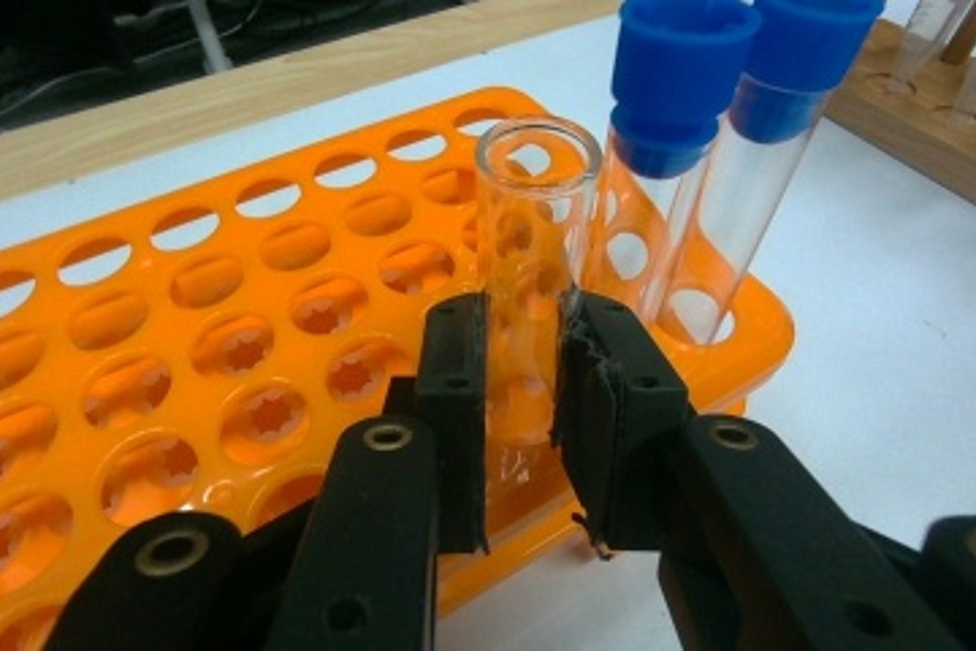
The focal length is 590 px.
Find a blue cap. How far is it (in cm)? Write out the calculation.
Pixel: (687, 36)
Endpoints: (614, 89), (733, 89)
Size in pixels = 733 - 614 = 119 px
True size: about 1.4 cm
Distance = focal length * true size / size in pixels = 590 * 1.4 / 119 = 6.9 cm
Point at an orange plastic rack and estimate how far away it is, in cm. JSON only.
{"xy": [145, 362], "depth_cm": 12.7}
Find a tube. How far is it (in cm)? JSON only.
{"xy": [809, 36], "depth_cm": 7.7}
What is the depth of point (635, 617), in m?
0.135
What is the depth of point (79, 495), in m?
0.107
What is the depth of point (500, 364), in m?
0.085
